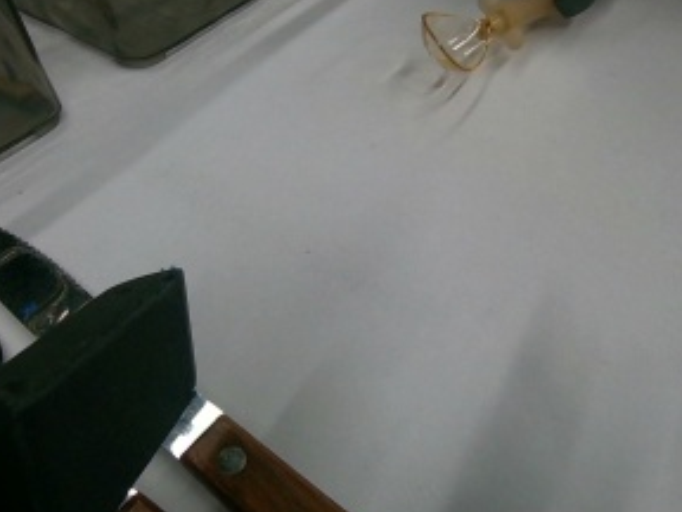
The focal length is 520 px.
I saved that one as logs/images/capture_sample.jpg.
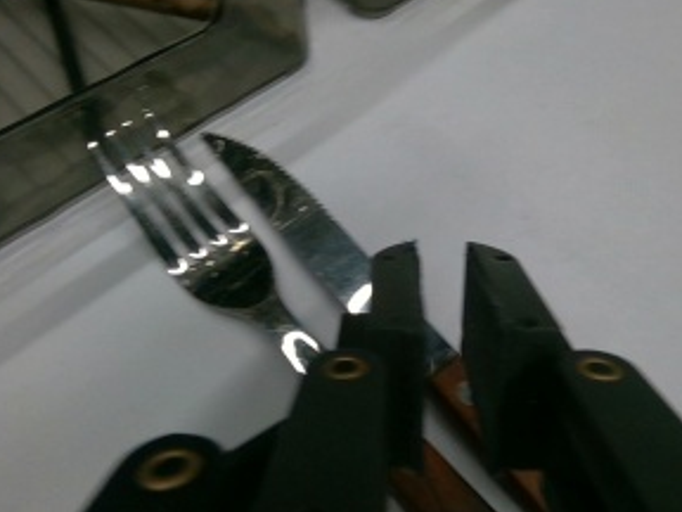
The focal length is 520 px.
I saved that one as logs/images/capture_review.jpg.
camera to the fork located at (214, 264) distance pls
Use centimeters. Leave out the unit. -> 14.8
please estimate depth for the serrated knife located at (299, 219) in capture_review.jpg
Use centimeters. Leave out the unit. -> 15.5
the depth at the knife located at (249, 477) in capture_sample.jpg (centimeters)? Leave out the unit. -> 11.0
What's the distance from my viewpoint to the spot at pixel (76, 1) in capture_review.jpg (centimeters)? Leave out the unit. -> 20.6
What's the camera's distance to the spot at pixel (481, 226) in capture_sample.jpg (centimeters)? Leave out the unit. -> 16.3
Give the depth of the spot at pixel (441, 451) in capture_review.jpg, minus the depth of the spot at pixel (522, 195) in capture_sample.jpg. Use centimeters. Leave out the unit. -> -5.1
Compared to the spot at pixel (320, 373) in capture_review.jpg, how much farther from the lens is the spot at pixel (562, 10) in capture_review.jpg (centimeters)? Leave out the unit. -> 13.5
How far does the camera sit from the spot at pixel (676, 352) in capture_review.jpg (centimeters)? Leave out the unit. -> 13.2
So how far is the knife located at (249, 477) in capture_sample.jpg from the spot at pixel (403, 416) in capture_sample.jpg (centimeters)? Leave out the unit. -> 3.9
